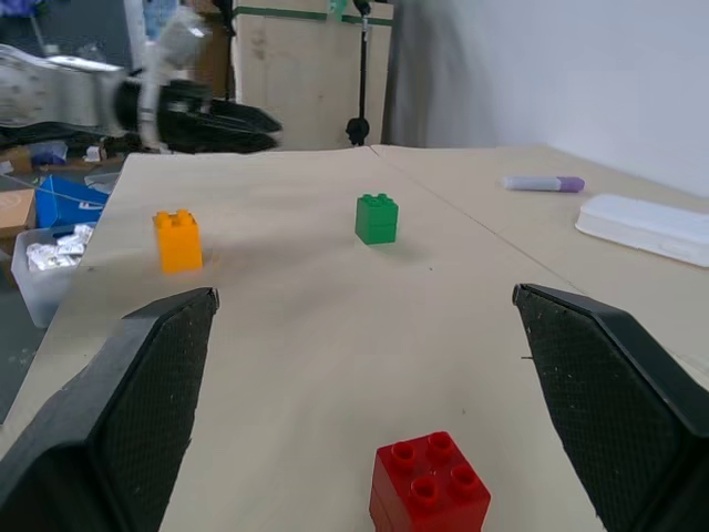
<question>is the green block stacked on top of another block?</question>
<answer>no, it's sitting right on the table.</answer>
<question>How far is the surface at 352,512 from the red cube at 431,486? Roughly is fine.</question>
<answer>0.05 m</answer>
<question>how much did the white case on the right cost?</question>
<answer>can't tell from the photo.</answer>
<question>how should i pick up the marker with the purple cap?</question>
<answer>grip it gently across the middle of its barrel so it doesn't roll away.</answer>
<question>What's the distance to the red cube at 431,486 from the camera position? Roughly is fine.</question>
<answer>0.15 m</answer>
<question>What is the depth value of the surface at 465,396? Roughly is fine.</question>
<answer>0.24 m</answer>
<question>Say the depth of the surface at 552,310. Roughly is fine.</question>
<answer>0.09 m</answer>
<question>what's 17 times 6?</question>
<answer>17 times 6 is 102.</answer>
